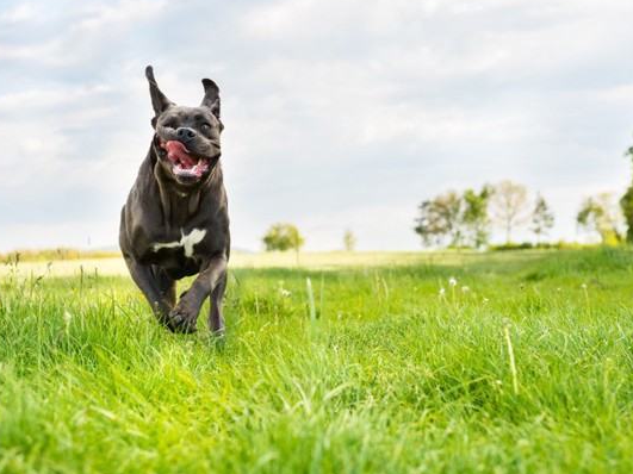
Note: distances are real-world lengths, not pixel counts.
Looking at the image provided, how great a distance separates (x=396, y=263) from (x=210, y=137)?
37.9 feet

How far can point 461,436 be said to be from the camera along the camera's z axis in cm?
305

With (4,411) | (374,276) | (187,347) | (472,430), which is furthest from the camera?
(374,276)

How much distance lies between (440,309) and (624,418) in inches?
115

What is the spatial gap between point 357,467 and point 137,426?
41.2 inches

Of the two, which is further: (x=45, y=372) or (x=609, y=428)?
(x=45, y=372)

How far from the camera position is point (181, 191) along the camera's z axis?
5841 mm

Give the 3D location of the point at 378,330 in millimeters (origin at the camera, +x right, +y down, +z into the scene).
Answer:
(543, 818, 6097)

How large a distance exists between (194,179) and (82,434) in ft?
10.4

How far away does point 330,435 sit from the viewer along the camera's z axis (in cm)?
267

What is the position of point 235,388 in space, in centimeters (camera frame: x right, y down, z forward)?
(-43, 81, 376)

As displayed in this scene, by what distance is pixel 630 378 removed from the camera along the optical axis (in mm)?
3790

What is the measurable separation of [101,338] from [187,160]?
180 centimetres

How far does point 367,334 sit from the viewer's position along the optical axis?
5.99m

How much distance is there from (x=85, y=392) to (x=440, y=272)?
38.0 feet

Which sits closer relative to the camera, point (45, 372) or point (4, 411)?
point (4, 411)

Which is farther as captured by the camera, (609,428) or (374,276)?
(374,276)

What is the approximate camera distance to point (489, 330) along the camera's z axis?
442 cm

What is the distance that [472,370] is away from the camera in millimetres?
3759

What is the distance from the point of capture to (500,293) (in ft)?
31.0

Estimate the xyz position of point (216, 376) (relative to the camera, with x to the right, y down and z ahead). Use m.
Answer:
(-0.59, 0.82, 4.15)

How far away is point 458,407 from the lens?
3.41 m

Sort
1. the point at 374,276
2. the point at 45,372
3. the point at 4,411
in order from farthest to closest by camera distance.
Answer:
1. the point at 374,276
2. the point at 45,372
3. the point at 4,411
